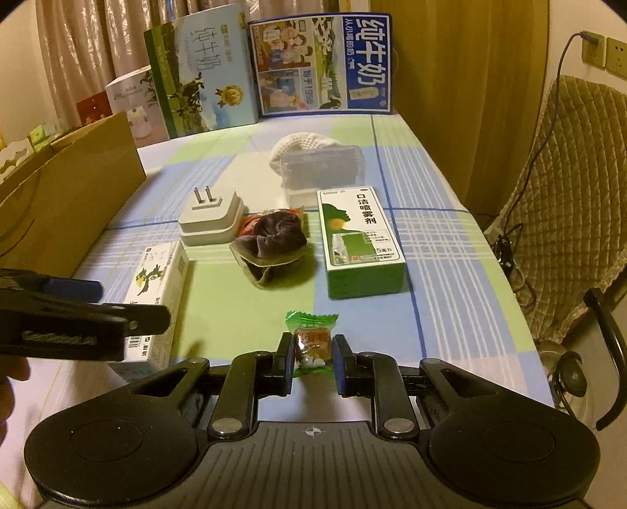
Which one is more in the foreground, the spot at pixel 380,34 or the green wrapper at 311,340? The green wrapper at 311,340
Does the spot at pixel 148,167 sit beyond the 100 centimetres mark from the camera? Yes or no? No
Is the spot at pixel 463,95 less than 23 centimetres from the camera? Yes or no? No
Can you tell me which is farther away, the spot at pixel 244,240 or the spot at pixel 256,194? The spot at pixel 256,194
